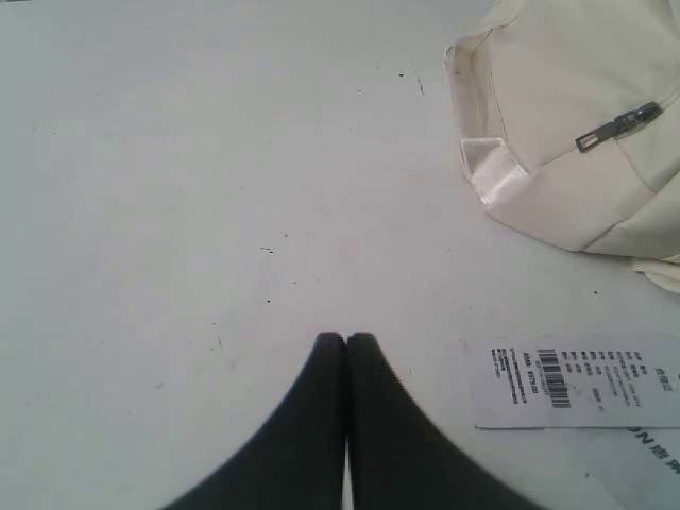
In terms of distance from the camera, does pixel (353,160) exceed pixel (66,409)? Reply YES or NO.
YES
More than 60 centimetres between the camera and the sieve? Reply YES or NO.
This photo doesn't show any sieve.
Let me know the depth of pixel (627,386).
~24.4 centimetres
